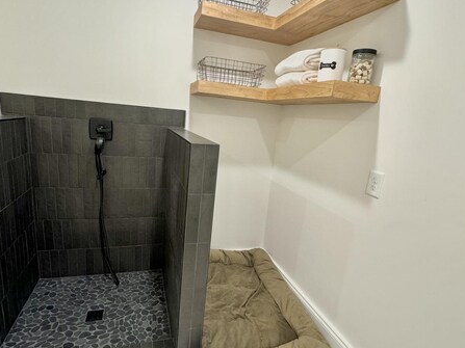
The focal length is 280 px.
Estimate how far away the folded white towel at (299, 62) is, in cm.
139.0
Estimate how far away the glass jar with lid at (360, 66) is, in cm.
123.4
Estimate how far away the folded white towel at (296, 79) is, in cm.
142.5
